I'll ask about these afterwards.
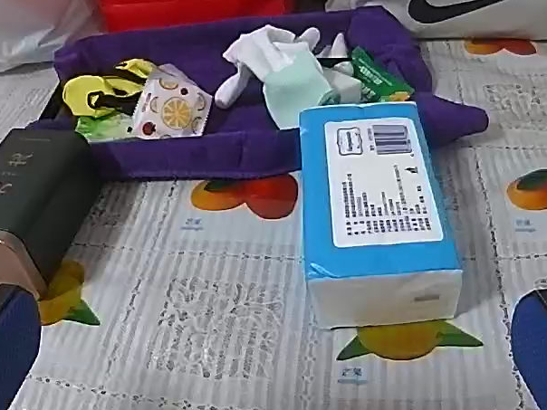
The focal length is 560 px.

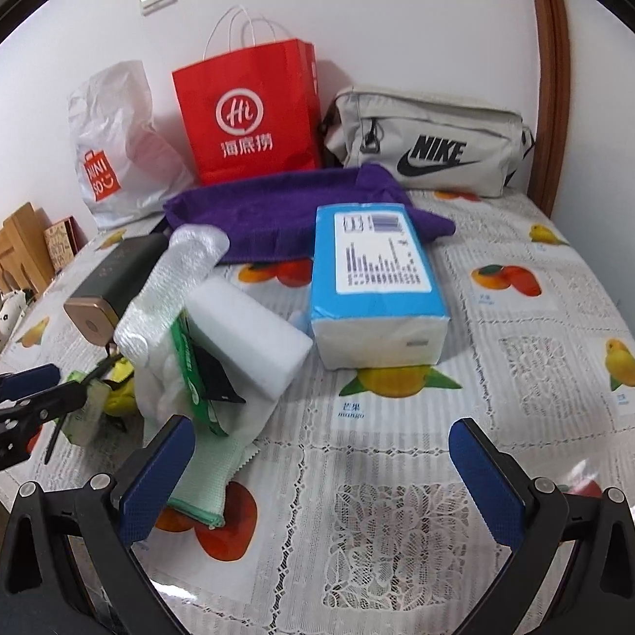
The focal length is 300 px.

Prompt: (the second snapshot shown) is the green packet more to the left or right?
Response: Left.

